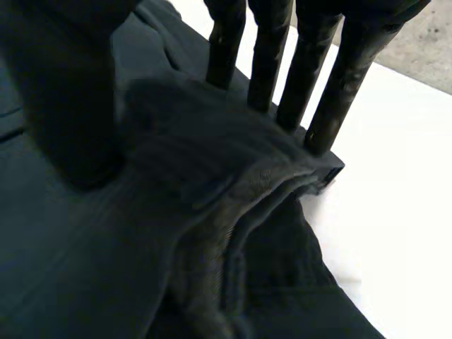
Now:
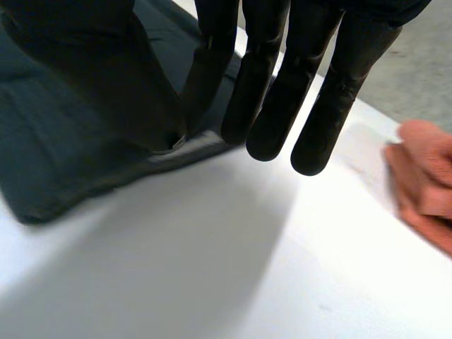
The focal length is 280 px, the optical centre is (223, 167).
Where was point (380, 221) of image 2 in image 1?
out of view
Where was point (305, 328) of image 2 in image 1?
out of view
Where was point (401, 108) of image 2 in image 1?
out of view
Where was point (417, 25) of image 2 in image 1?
out of view
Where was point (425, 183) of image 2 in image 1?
out of view
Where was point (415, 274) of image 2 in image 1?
out of view
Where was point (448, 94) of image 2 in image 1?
out of view
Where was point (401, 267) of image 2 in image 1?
out of view
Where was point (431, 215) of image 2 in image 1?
out of view
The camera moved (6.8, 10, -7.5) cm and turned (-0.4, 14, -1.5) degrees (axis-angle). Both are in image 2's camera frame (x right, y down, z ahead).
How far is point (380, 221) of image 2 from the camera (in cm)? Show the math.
Match in image 1: out of view, so can't triangulate
Depth by eye ≈ 23.2 cm
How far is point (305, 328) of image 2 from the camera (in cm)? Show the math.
Match in image 1: out of view, so can't triangulate
Depth by eye ≈ 13.4 cm
